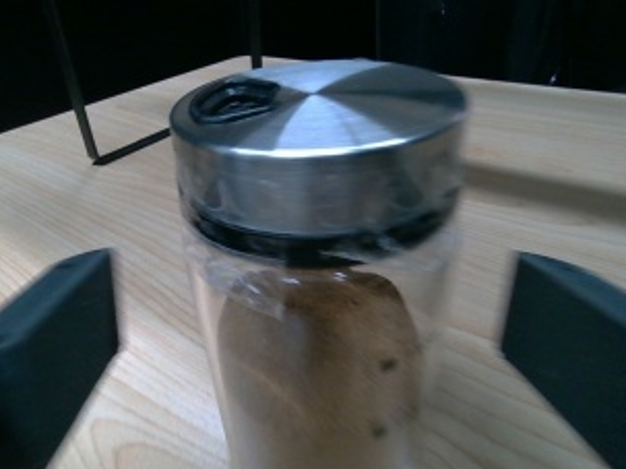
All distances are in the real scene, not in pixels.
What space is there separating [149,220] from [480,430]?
0.712 ft

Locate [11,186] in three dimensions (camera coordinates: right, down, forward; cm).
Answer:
(-23.3, -3.7, 32.5)

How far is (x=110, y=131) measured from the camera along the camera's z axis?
0.426 m

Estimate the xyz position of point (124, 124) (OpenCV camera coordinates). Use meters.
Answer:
(-0.192, -0.112, 0.441)

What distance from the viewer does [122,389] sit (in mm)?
172

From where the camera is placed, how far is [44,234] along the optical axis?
0.873 ft

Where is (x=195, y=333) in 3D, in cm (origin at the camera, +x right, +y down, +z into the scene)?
(-5.4, 4.5, 19.9)

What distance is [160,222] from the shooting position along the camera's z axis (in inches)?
11.02

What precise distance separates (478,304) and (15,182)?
337 mm

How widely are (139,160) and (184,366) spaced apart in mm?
238

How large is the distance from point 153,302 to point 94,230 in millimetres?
90

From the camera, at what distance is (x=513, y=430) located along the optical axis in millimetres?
162

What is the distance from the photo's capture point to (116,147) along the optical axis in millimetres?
390

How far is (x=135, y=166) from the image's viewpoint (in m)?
0.356

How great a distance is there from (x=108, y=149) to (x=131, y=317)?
23.2 cm

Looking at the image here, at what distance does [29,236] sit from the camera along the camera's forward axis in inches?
10.42

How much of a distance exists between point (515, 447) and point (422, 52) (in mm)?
1285

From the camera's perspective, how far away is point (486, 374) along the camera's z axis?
0.182m
